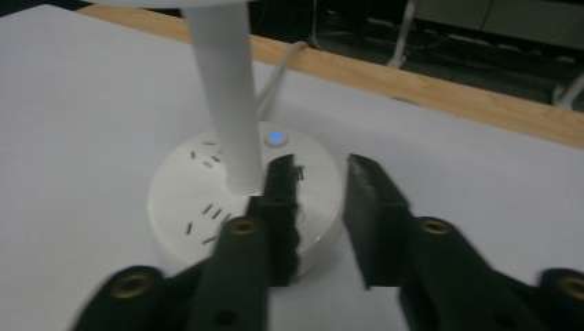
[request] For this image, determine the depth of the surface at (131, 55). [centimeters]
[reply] 34.7
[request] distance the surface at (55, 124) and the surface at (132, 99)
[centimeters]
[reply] 6.6
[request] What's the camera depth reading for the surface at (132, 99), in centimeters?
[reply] 28.7
